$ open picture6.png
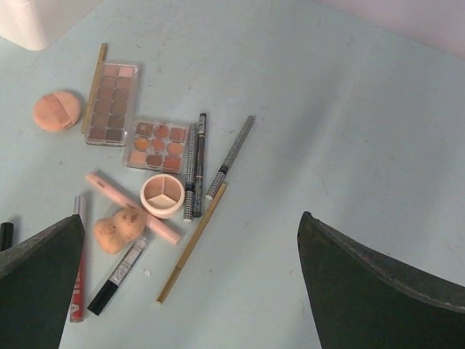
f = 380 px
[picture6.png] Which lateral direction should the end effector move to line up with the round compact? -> Left.
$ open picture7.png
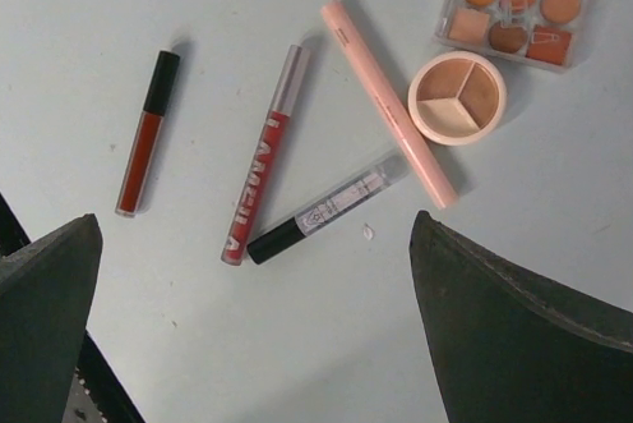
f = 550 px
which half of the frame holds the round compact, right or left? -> Right.
